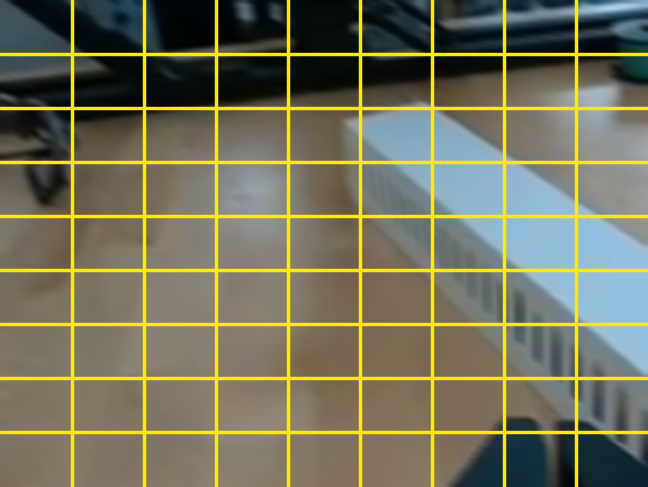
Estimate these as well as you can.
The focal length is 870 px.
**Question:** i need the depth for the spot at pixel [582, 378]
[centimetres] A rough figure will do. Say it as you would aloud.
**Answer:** Thirty-one centimetres.

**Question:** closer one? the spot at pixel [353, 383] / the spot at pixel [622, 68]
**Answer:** The spot at pixel [353, 383].

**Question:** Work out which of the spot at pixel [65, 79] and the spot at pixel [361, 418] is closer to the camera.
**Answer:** The spot at pixel [361, 418].

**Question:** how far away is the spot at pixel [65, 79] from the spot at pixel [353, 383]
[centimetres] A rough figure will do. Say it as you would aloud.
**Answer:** Forty-eight centimetres.

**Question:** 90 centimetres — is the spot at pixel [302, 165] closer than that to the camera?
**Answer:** Yes.

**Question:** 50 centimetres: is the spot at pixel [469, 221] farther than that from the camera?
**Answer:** No.

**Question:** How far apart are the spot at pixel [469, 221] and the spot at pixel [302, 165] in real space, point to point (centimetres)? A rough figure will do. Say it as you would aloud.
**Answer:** Twenty-four centimetres.

